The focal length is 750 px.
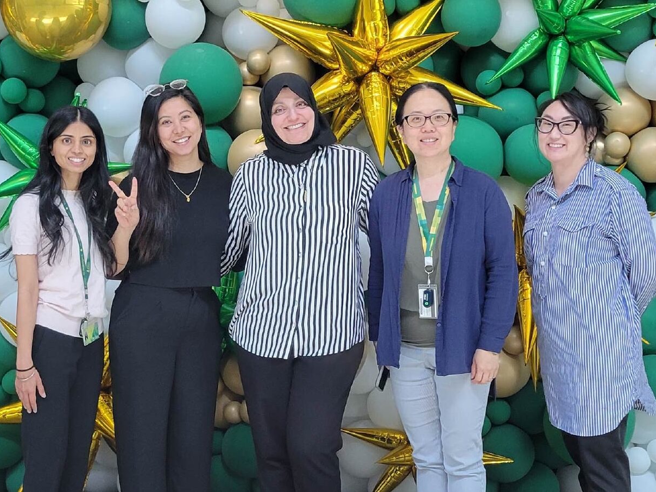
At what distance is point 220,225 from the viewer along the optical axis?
2239 millimetres

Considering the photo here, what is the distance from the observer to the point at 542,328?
2.23 m

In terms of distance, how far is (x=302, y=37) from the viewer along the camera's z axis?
256 cm

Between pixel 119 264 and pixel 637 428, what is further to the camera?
pixel 637 428

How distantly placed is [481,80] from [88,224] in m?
1.48

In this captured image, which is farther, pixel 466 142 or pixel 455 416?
pixel 466 142

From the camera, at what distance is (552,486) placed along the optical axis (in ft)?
9.41

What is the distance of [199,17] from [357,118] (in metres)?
0.67

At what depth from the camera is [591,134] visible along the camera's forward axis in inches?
86.3

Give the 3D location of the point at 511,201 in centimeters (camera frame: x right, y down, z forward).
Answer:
(65, -16, 275)

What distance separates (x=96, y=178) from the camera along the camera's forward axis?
2.19 m

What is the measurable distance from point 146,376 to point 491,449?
1.33 meters

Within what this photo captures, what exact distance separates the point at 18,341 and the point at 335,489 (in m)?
1.00

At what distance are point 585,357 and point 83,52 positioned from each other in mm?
1991

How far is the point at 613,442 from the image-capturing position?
7.07 ft

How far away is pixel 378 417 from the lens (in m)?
2.77

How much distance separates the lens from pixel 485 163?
8.50 ft

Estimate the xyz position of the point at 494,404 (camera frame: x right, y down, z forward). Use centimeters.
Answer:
(60, 57, 277)

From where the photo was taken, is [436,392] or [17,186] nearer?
[436,392]

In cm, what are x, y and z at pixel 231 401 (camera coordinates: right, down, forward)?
(-36, 58, 279)

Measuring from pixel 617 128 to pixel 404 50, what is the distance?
84 centimetres
